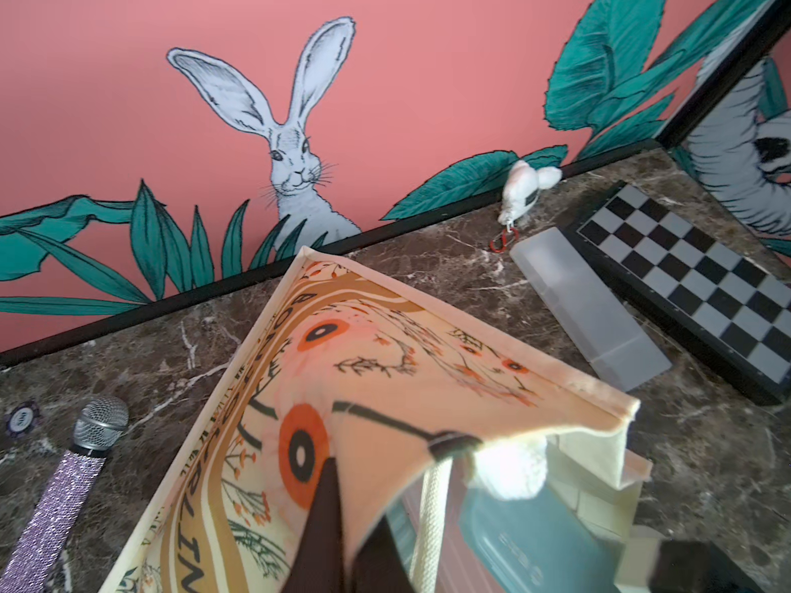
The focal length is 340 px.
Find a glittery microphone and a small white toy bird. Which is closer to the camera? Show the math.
Glittery microphone: pixel (103, 420), depth ≈ 38.9 cm
Small white toy bird: pixel (528, 180), depth ≈ 48.3 cm
Compare the depths: 38.9 < 48.3
Answer: glittery microphone
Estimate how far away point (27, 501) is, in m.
0.396
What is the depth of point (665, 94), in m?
0.538
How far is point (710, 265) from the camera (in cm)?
44.7
